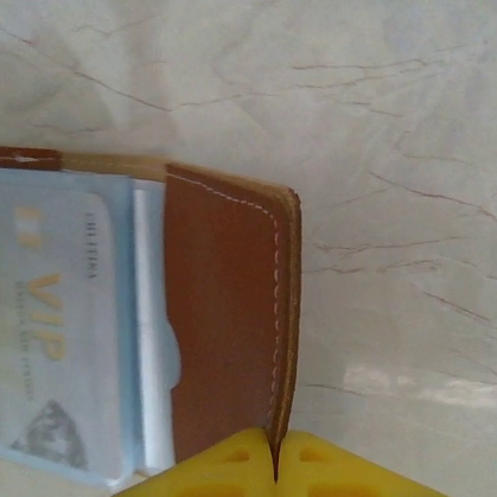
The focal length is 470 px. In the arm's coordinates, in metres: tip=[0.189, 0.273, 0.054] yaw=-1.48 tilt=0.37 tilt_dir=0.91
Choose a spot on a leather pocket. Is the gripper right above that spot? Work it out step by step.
Leather pocket: at (227, 317)
Spot straight below the gripper: (314, 375)
Gap right in the picture ≈ -0.021 m
Gap up in the picture ≈ 0.018 m
Picture right, in the arm's axes = (cos(yaw), sin(yaw)) = (cos(-1.48), sin(-1.48)) = (0.091, -0.996)
Picture up, in the arm's axes = (-sin(yaw), cos(yaw)) = (0.996, 0.091)
Move = gap right * picture right + gap up * picture up = -0.021 * (0.091, -0.996) + 0.018 * (0.996, 0.091) = (0.016, 0.023) m
Goal = tip + move = (0.189, 0.273) + (0.016, 0.023) = (0.205, 0.296) m
Length of the move = sqrt(0.016^2 + 0.023^2) = 0.028 m
Lined up (within 0.02 m)? 0.028 >= 0.02, so no
